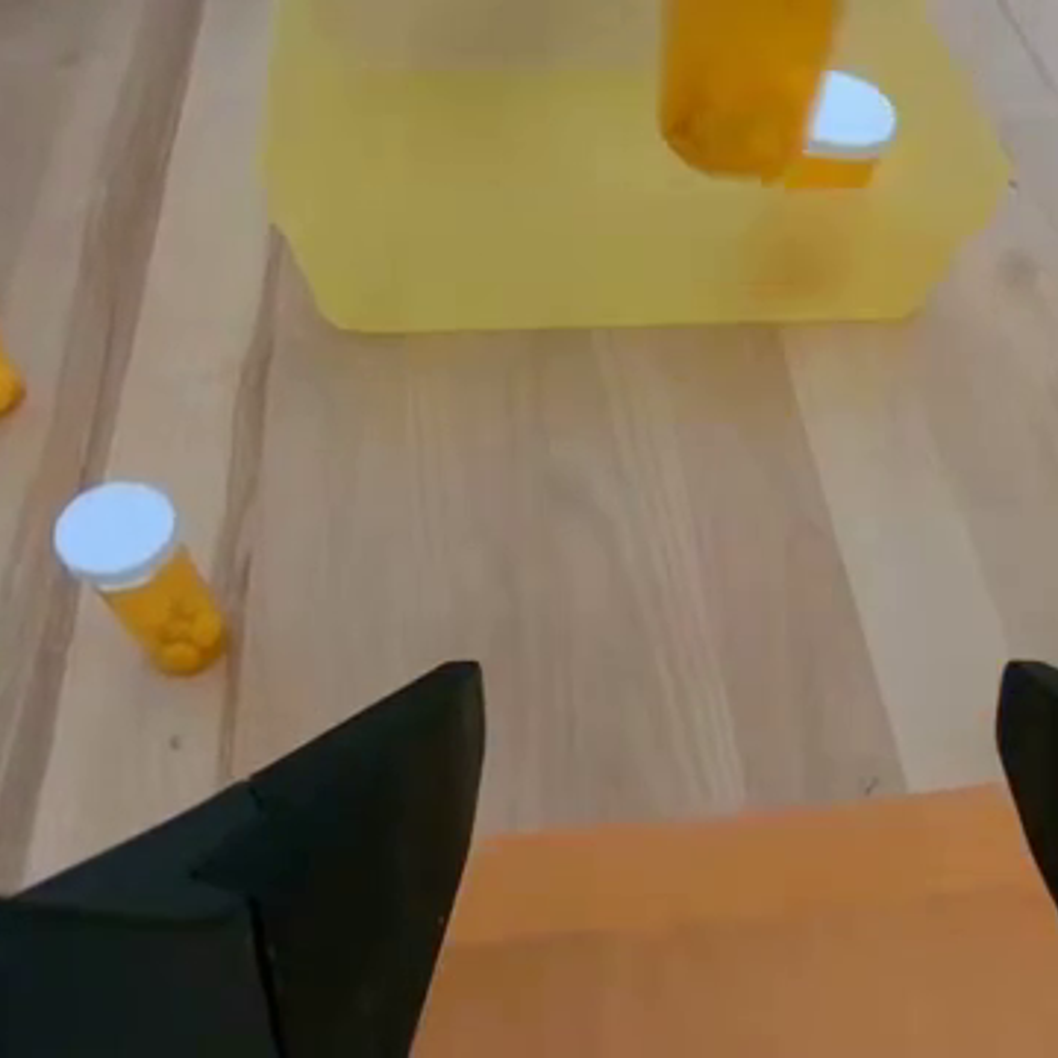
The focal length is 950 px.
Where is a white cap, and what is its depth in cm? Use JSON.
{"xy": [119, 524], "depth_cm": 22.3}
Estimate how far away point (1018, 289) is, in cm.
39.7
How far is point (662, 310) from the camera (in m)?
0.353
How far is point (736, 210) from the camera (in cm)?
31.2
